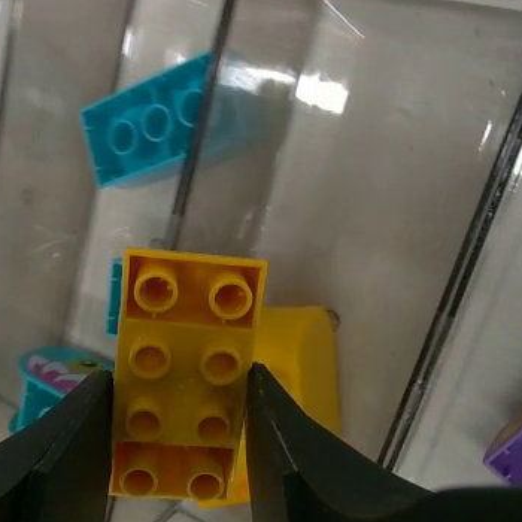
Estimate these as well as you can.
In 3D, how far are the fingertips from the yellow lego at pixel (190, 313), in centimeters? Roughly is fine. Close to 2cm.
